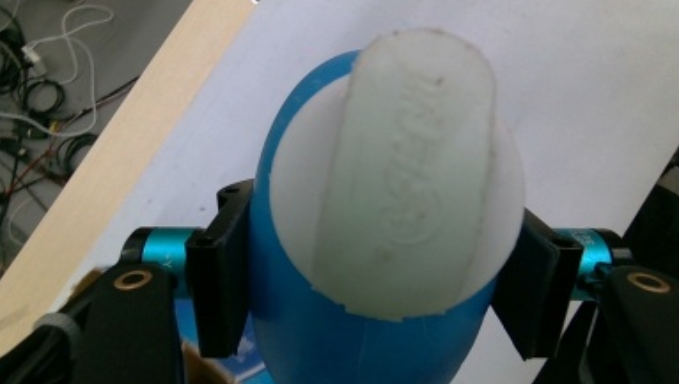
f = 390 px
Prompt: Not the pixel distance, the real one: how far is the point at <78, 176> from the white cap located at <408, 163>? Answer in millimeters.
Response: Approximately 549 millimeters.

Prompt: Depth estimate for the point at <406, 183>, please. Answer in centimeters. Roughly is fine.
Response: Approximately 6 centimeters.

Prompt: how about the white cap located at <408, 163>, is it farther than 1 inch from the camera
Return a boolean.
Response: True

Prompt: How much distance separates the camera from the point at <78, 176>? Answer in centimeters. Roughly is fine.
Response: Approximately 49 centimeters.

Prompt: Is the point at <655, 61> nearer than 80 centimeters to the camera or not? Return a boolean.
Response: True

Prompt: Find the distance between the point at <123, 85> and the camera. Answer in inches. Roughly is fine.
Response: Approximately 47 inches.

